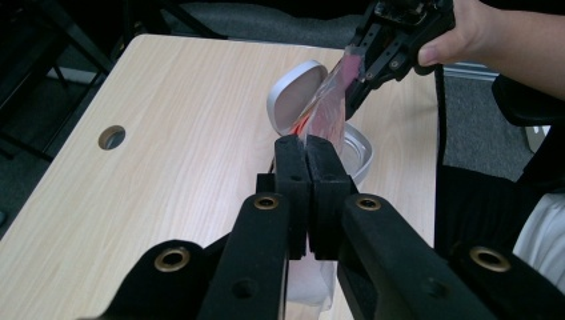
How far away does the surface at (81, 43) sit from the point where this was shot? Report lengths in mm.

About 1208 mm

What distance is the surface at (187, 132) from the camera at? Report lengths in mm.

About 478 mm

Find the real distance, not the image one, between the surface at (69, 280) and the surface at (35, 102). Report lengths in mm.

About 1547 mm

Find the distance between the surface at (35, 102) and the camera. Report lengths in mm.

About 1484 mm

I want the one farther from the camera, the surface at (31, 164) or the surface at (267, 124).

The surface at (31, 164)

